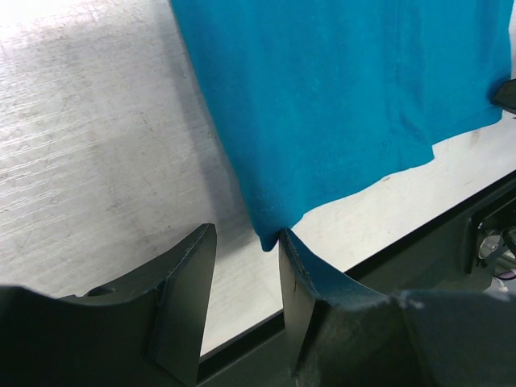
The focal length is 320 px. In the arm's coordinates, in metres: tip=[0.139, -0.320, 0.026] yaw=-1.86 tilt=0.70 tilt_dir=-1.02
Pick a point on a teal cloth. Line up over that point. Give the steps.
Teal cloth: at (332, 97)
Where the gripper would land: (236, 224)
Offset right in the image ≈ 0.048 m
Offset up in the image ≈ 0.059 m
Image right, in the arm's axes = (cos(yaw), sin(yaw)) = (cos(-1.86), sin(-1.86)) = (-0.285, -0.958)
Image up, in the arm's axes = (-sin(yaw), cos(yaw)) = (0.958, -0.285)
Move = offset right · image right + offset up · image up = 0.048 · (-0.285, -0.958) + 0.059 · (0.958, -0.285) = (0.043, -0.063) m
Target = tip + move = (0.139, -0.320) + (0.043, -0.063) = (0.182, -0.383) m
Length of the move = √(0.043² + (-0.063)²) = 0.076 m
Lined up already (within 0.02 m)? 0.076 ≥ 0.02, so no
